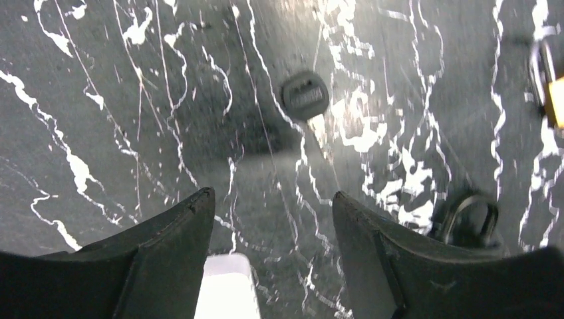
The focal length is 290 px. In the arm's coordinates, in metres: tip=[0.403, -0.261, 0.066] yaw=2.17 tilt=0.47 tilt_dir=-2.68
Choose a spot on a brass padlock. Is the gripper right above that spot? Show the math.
Brass padlock: at (547, 84)
Where the gripper would land: (268, 159)
Offset right in the picture ≈ 0.180 m
Offset up in the picture ≈ 0.049 m
Picture right, in the arm's axes = (cos(yaw), sin(yaw)) = (cos(2.17), sin(2.17)) = (-0.564, 0.826)
Picture up, in the arm's axes = (-sin(yaw), cos(yaw)) = (-0.826, -0.564)
Move = offset right · picture right + offset up · picture up = 0.180 · (-0.564, 0.826) + 0.049 · (-0.826, -0.564) = (-0.142, 0.121) m
Goal = tip + move = (0.403, -0.261) + (-0.142, 0.121) = (0.261, -0.140) m
Distance to move = √((-0.142)² + 0.121²) = 0.187 m
Lined up (within 0.02 m)? 0.187 ≥ 0.02, so no
